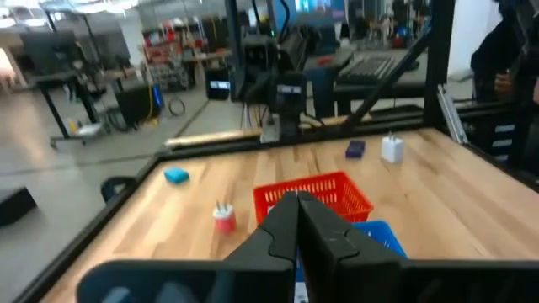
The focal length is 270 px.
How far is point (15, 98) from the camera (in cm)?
458.2
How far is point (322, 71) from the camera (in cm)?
96.4
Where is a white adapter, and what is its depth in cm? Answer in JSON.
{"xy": [392, 143], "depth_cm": 54.9}
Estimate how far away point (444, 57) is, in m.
0.62
